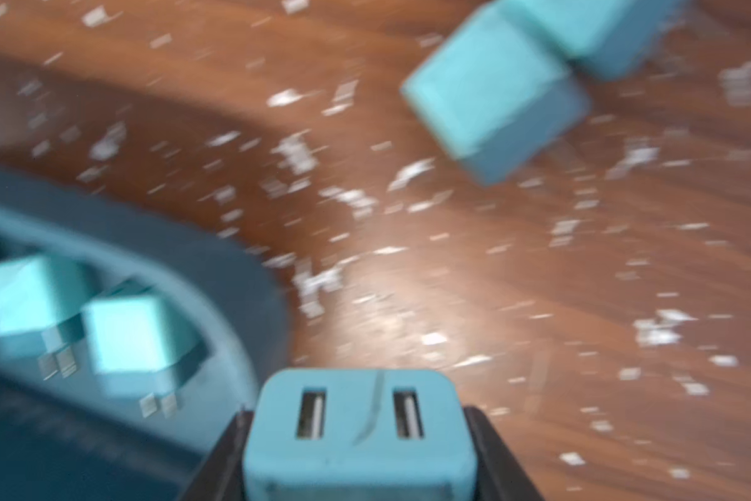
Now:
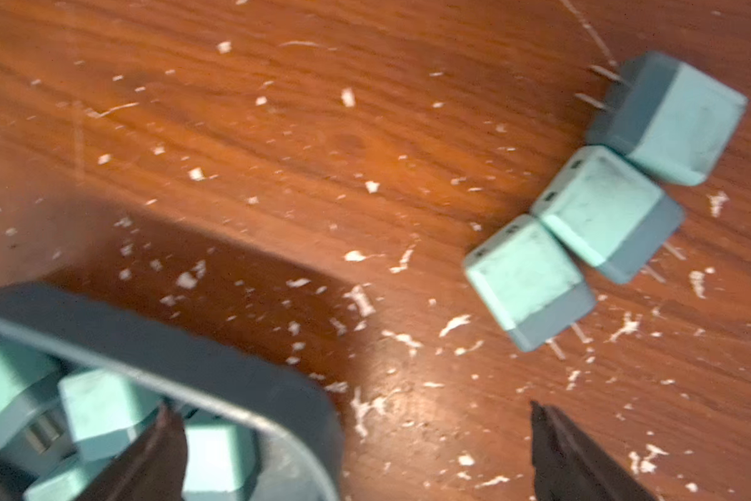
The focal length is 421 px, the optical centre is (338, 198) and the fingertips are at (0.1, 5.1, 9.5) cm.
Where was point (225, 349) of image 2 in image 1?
[143, 216]
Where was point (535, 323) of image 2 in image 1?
[500, 144]
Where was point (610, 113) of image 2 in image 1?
out of view
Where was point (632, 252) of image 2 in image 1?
[630, 27]
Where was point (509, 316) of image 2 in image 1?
[465, 136]
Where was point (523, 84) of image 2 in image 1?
out of view
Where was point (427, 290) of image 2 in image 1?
[374, 133]
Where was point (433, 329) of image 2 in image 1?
[384, 182]
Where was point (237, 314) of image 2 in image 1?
[160, 185]
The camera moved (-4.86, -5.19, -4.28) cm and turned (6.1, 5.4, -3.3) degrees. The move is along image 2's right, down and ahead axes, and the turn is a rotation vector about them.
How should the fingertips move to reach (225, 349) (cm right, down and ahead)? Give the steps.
Same point in image 1: (143, 216)
Lens distortion: small
Without the rotation = (143, 216) rotated by (-6.1, -5.4, 3.3) degrees = (88, 250)
Shift in x = 88 − 225 = -137 px
Pixels from centre = 88 − 338 = -250 px
Depth = (focal length × move right − pixels from centre × move ahead) ÷ shift = (421 × (-4.86) − (-250) × (-4.28)) ÷ (-137) = (-2046.06 − 1070) ÷ (-137) = -3116.06 ÷ (-137) = 22.7 cm
Right of the camera ≈ -6.1 cm
Down from the camera ≈ 7.6 cm
From the fingertips = (right, down, depth) − fingertips = (-6.1, 7.6, 22.7) − (0.1, 5.1, 9.5) = (-6.2, 2.5, 13.2) cm
Is that point where the fingertips would close? no
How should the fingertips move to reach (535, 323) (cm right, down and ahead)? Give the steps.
Same point in image 1: (500, 144)
Lens distortion: small, but non-square pixels can throw off triangulation
Depth ≈ 19.1 cm
Right of the camera ≈ 8.9 cm
Down from the camera ≈ 5.3 cm
From the fingertips = (right, down, depth) − fingertips = (8.9, 5.3, 19.1) − (0.1, 5.1, 9.5) = (8.8, 0.2, 9.6) cm
Is that point where the fingertips would close? no
